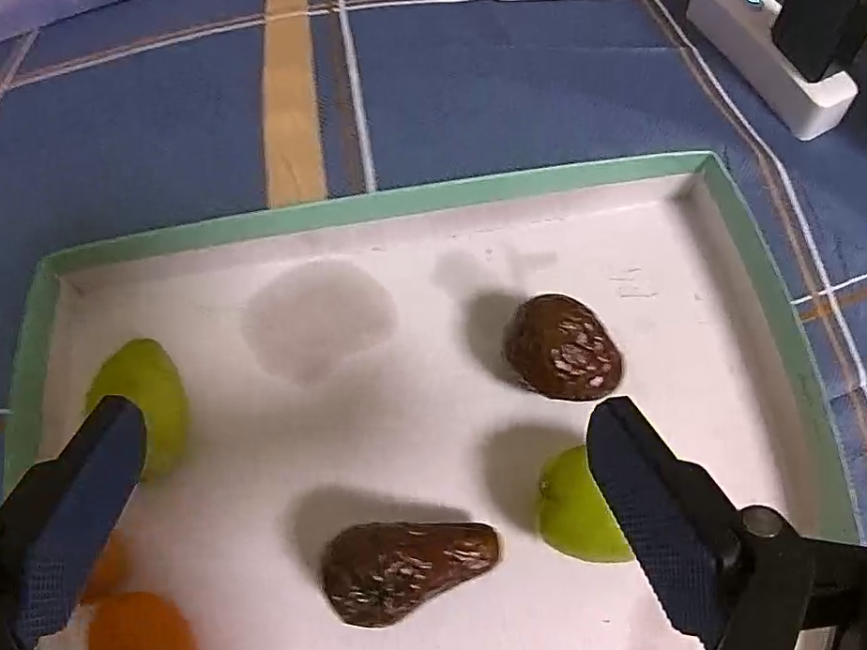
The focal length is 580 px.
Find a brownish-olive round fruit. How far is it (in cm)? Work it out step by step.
Location: (560, 350)
Opposite edges: (543, 394), (587, 306)
Apparent size = √((587 − 543)² + (394 − 306)²) = 98 px
Real size ≈ 3.3 cm
Depth = focal length × real size / apparent size = 580 × 3.3 / 98 = 19.5 cm
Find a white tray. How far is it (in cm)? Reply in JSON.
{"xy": [330, 337], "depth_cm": 22.1}
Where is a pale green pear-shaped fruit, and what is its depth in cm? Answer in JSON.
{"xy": [138, 370], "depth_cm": 18.6}
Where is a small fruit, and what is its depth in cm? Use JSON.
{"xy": [576, 519], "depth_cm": 14.7}
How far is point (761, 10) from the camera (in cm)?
26.4
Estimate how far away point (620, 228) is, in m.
0.231
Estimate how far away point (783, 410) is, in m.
0.173
